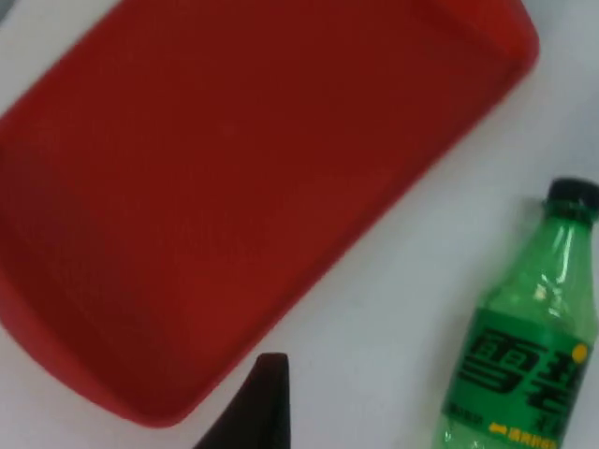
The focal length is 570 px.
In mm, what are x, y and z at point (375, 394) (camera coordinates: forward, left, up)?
(338, -43, -93)

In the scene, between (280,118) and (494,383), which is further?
(280,118)

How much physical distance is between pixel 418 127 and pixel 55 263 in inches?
10.09

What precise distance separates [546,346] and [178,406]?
211 millimetres

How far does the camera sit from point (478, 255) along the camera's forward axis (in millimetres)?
341

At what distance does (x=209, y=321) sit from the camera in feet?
1.187

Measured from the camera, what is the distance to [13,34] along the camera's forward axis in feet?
1.442

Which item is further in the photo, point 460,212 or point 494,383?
point 460,212

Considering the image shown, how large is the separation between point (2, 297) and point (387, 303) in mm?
240

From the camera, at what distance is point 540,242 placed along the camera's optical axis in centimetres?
32.0

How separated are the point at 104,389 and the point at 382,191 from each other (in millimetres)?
205

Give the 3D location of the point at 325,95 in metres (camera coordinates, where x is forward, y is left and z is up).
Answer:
(0.376, -0.014, 0.091)

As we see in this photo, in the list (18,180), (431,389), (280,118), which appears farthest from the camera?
(18,180)

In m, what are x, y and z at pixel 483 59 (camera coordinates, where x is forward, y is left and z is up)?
(0.360, -0.112, 0.109)

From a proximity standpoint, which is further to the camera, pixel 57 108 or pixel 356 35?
pixel 57 108

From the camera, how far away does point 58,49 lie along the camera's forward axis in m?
0.427

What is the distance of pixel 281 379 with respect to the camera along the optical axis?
0.103 meters

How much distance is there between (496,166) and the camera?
35.0cm

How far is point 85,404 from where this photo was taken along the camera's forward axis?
37.2cm

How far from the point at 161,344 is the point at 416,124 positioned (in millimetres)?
212

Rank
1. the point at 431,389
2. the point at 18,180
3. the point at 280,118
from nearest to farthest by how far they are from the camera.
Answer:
the point at 431,389, the point at 280,118, the point at 18,180

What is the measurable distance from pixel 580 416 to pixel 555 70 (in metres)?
0.204

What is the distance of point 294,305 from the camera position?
35.7 cm
